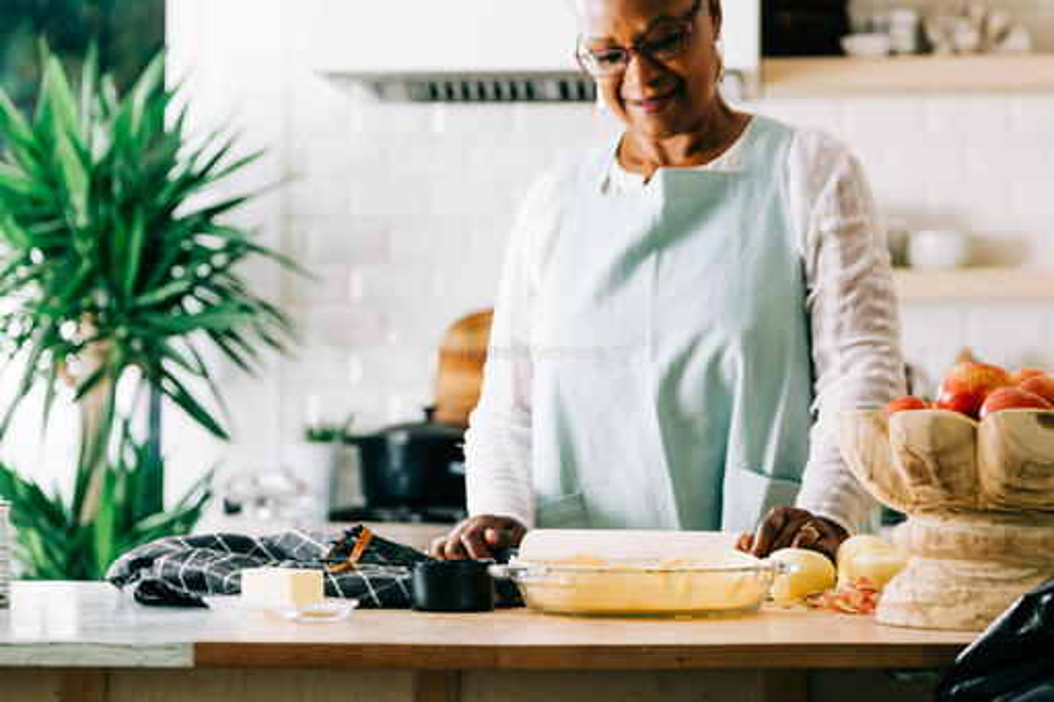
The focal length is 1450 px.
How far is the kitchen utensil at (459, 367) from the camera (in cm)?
410.9
